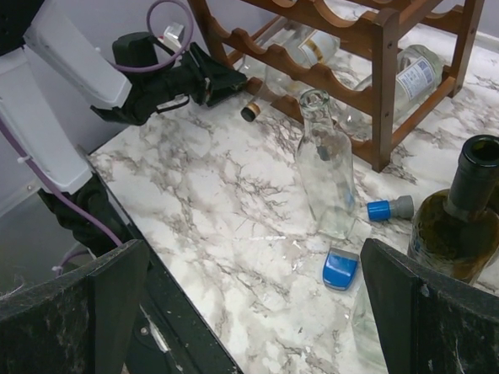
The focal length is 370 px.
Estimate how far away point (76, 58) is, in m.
0.49
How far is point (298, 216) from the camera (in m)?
0.59
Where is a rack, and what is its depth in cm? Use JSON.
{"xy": [372, 34], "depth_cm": 39.9}
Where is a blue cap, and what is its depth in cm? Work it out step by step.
Location: (341, 260)
Edges: (334, 289), (345, 251)
Size in the image = √((345 - 334)² + (289 - 251)²) = 40 px
Real size ≈ 5.5 cm
Distance from the camera = focal length · real size / size in the image = 370 · 5.5 / 40 = 50.9 cm
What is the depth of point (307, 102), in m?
0.36
